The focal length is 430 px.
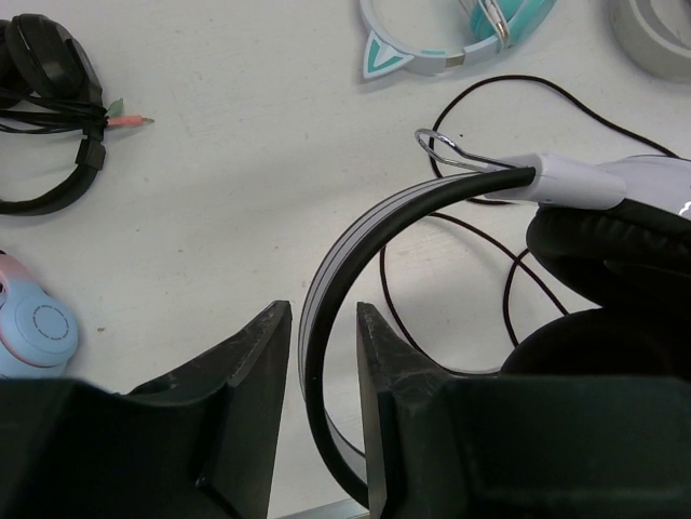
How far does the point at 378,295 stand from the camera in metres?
0.414

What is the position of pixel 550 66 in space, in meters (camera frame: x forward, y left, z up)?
(0.447, -0.226, 0.210)

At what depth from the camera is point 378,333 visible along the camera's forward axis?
0.110 meters

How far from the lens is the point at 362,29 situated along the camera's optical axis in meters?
0.449

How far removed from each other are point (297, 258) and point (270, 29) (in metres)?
0.248

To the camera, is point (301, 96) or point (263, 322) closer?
point (263, 322)

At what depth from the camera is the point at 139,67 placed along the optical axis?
17.31 inches

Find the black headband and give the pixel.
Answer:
(356, 231)

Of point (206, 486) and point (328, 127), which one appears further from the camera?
point (328, 127)

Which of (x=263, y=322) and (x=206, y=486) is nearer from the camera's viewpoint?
(x=206, y=486)

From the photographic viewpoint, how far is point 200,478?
6.3 centimetres

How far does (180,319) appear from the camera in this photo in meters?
0.408

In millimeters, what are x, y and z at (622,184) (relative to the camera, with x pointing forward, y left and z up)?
(154, -105, 29)

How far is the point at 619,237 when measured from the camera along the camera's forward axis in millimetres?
154

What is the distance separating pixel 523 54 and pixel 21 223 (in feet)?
1.789

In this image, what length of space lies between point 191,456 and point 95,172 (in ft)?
1.420

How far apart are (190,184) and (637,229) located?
1.248 ft

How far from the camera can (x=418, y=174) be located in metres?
0.429
